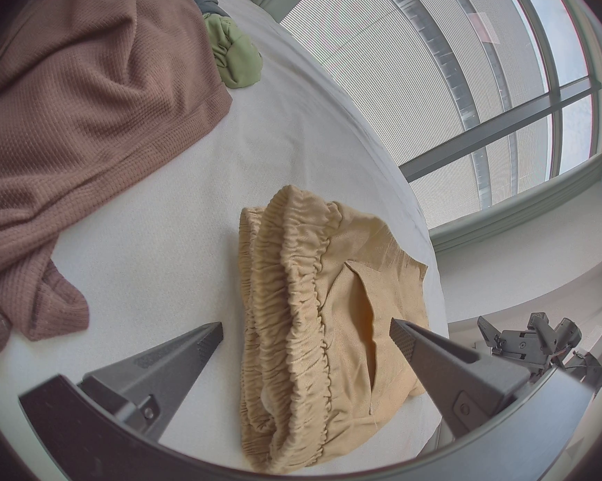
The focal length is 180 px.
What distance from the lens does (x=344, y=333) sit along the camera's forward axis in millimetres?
99

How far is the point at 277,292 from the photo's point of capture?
7.4cm

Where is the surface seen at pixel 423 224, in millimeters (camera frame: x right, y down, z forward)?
(808, -101, 1040)

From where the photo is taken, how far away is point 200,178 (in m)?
0.110

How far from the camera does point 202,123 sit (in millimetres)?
114

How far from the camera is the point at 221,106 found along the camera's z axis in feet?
0.432

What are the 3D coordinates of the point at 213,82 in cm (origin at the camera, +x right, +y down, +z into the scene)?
(-8.4, -15.0, 12.4)

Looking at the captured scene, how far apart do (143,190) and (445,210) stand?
1964 mm

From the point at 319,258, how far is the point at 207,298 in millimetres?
67

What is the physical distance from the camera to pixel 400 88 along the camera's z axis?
31.61 inches

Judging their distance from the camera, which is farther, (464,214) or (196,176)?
(464,214)

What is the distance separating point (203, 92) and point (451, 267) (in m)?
2.287

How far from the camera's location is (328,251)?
0.095 meters

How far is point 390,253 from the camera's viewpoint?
226 mm

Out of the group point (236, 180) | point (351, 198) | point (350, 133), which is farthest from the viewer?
point (350, 133)

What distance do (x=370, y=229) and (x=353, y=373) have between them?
0.322 ft

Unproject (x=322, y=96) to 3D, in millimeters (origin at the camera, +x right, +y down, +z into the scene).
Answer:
(52, -354, 361)

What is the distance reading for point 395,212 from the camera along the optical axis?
0.450m

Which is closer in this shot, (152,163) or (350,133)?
(152,163)

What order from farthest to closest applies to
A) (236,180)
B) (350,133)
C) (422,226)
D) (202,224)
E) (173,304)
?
(422,226) > (350,133) > (236,180) > (202,224) > (173,304)

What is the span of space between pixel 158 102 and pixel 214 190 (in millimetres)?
72

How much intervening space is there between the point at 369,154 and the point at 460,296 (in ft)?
6.243

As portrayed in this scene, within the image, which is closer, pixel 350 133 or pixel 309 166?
pixel 309 166
